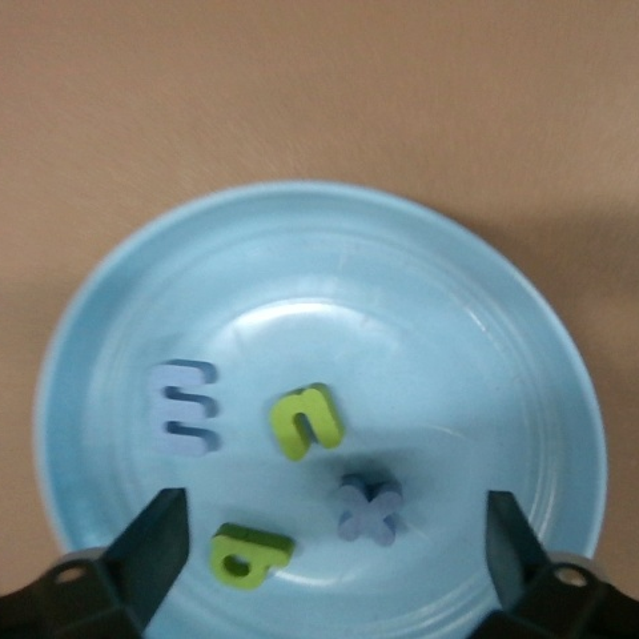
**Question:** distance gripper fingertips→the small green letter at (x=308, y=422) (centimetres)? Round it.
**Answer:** Approx. 4cm.

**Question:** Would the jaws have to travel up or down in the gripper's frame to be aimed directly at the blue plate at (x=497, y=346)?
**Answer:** Up.

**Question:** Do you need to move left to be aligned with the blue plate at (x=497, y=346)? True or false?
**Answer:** False.

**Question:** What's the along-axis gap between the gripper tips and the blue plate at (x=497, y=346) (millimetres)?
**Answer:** Approx. 20mm.

